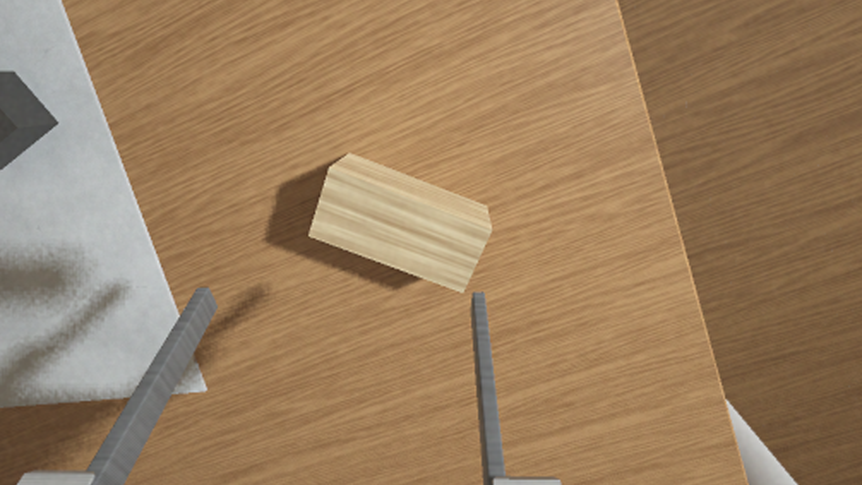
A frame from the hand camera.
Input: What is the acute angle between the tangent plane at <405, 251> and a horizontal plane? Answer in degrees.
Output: 0
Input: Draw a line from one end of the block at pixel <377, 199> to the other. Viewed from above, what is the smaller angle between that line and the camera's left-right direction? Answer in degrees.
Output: 21
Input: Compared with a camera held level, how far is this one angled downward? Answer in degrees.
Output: 67
